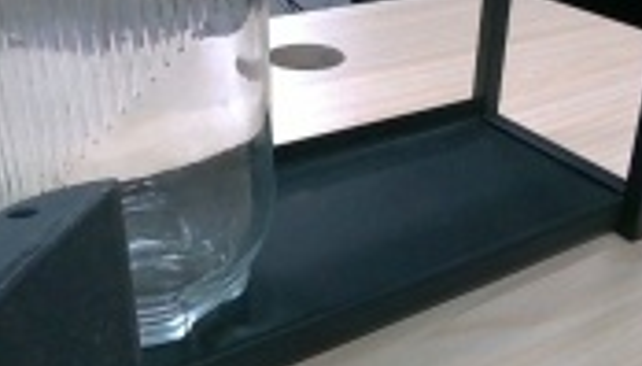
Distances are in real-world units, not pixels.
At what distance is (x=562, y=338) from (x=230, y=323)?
0.109 m

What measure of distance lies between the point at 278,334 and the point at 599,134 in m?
0.237

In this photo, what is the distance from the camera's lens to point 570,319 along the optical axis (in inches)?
10.69

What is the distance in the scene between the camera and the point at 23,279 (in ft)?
0.228

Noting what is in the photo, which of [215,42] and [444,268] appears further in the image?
[444,268]

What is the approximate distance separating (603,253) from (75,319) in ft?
0.874

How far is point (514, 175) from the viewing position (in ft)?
1.093

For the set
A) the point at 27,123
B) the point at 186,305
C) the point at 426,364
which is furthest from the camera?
the point at 426,364

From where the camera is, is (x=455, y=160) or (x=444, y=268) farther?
(x=455, y=160)

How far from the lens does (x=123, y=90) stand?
193 mm

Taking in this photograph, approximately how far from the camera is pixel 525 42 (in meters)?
0.538

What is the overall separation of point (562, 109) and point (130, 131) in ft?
0.978

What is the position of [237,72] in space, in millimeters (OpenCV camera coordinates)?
(-20, -28, 208)

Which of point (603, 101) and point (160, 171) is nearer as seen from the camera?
point (160, 171)

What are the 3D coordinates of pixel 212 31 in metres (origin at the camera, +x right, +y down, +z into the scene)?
(-0.025, -0.036, 0.196)

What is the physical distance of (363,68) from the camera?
49.3 cm

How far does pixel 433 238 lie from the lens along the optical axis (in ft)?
0.968

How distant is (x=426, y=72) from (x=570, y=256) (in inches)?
8.10

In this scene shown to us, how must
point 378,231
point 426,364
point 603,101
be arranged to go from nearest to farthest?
point 426,364 < point 378,231 < point 603,101

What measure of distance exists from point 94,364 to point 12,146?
0.430ft

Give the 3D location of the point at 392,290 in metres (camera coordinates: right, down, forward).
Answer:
(0.024, 0.034, 0.261)

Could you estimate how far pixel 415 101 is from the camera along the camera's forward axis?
0.446 m

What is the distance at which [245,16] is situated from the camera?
0.204 m
